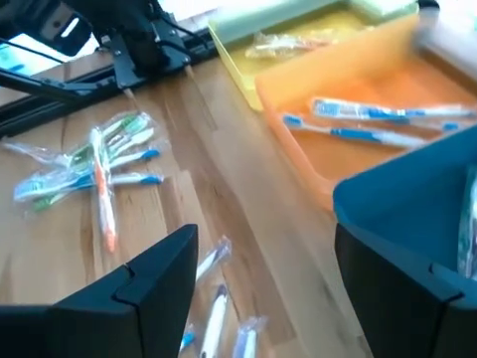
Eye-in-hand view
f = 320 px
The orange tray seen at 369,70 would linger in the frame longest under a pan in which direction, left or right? right
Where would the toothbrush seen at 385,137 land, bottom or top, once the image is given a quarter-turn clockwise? bottom
